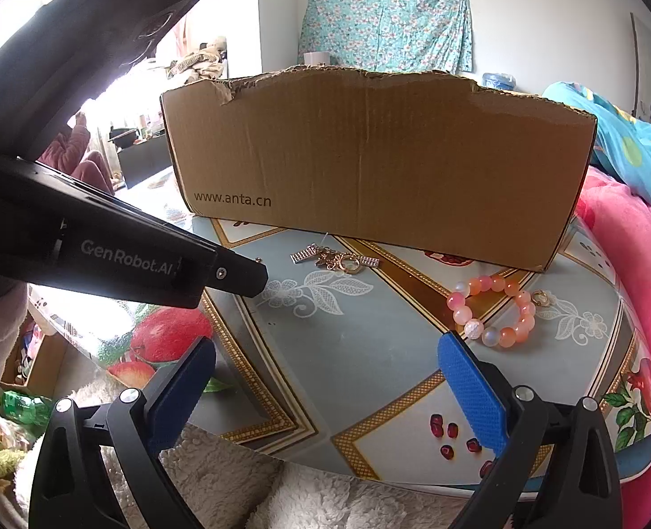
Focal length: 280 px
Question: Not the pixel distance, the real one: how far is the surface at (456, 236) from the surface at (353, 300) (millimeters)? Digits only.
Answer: 79

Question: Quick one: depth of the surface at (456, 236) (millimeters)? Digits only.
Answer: 159

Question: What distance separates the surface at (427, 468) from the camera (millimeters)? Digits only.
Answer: 74

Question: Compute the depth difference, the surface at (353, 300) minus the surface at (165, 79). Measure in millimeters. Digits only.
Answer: -1513

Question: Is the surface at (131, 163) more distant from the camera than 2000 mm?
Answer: No.

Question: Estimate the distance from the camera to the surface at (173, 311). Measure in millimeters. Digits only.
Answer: 138

